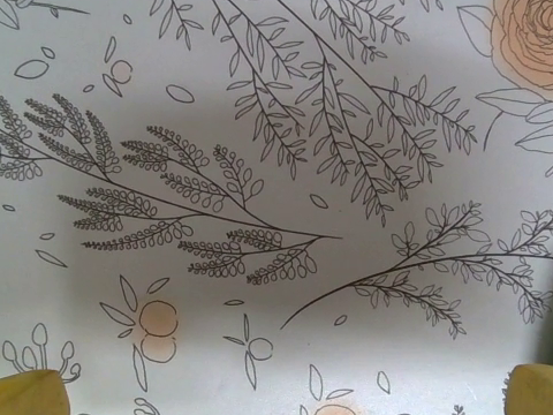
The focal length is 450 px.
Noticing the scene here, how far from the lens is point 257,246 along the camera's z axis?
124 millimetres

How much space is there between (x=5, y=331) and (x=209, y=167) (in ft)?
0.236

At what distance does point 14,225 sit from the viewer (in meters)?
0.121

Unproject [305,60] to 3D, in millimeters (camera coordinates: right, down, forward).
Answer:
(8, -40, 123)

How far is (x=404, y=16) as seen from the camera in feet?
0.407

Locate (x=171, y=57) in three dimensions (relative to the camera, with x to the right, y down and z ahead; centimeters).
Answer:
(-2.8, -4.0, 12.2)

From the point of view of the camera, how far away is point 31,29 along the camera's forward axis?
0.121 meters

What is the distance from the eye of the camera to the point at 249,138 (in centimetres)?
12.3

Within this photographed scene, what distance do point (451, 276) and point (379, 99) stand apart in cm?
5.3

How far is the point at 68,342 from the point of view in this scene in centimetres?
12.2

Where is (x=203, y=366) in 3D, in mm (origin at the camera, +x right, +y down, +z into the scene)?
(-20, 44, 124)

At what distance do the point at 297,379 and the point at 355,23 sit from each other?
0.328 feet

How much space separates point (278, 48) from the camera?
123 mm

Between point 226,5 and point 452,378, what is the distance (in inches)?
4.80

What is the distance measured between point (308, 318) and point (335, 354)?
0.51 inches

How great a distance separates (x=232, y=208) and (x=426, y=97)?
0.062 meters

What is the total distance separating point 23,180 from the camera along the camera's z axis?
12.1 centimetres

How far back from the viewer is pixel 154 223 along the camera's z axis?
0.123m
